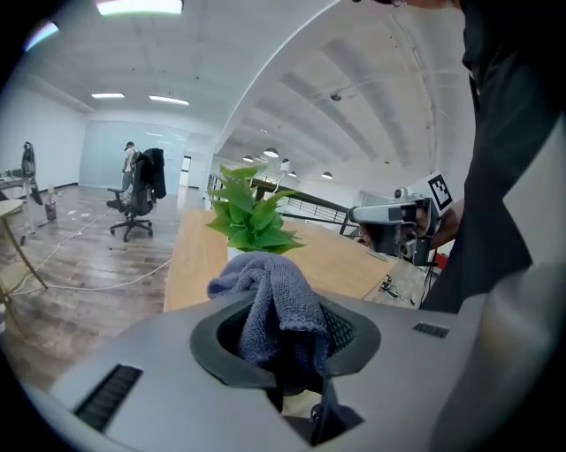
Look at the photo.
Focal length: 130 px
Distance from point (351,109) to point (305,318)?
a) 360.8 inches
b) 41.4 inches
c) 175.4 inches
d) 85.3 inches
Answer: c)
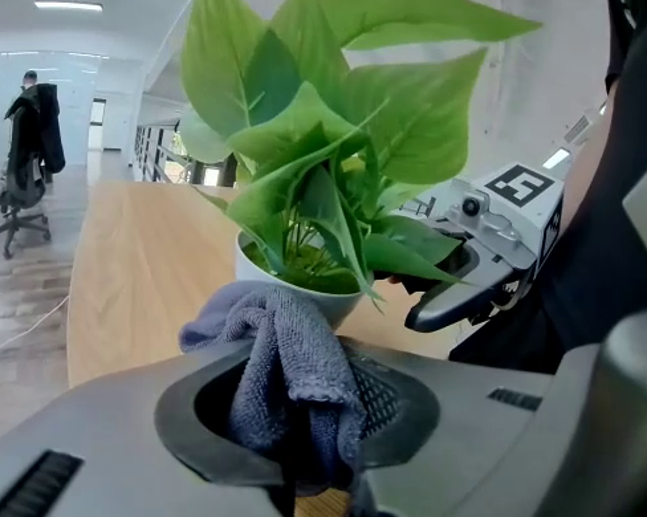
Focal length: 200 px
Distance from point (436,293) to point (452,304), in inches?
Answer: 0.5 inches
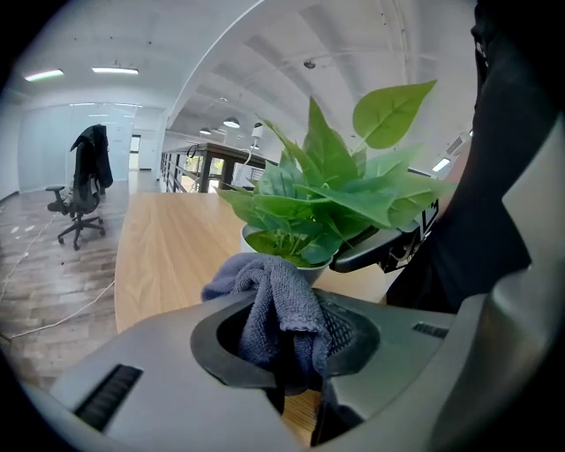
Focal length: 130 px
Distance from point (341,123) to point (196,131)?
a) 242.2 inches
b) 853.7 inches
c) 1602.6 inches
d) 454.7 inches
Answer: a)
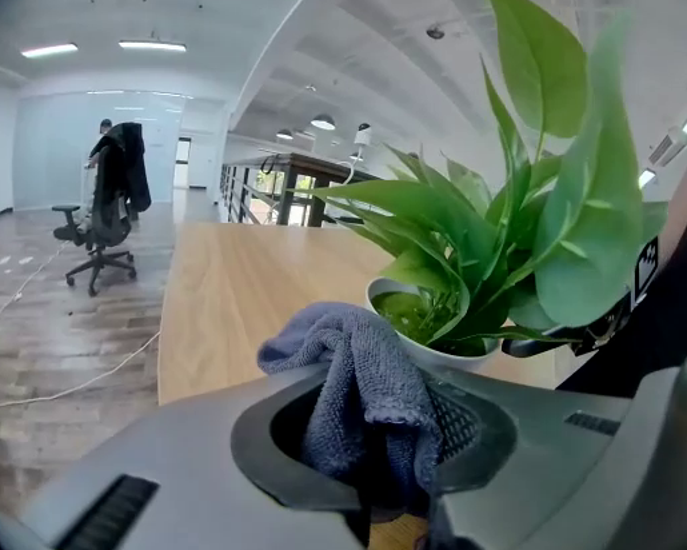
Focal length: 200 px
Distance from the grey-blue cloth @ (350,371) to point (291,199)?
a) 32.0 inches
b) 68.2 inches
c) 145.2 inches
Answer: a)
